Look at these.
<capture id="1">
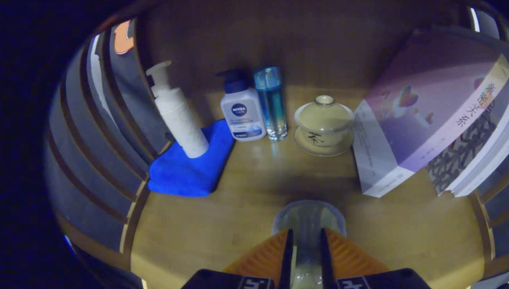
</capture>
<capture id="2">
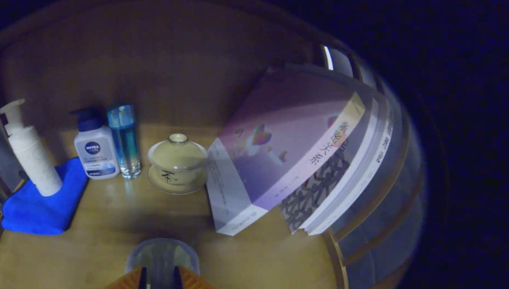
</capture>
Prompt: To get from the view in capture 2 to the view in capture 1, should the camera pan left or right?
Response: Left.

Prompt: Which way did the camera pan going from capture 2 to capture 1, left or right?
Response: Left.

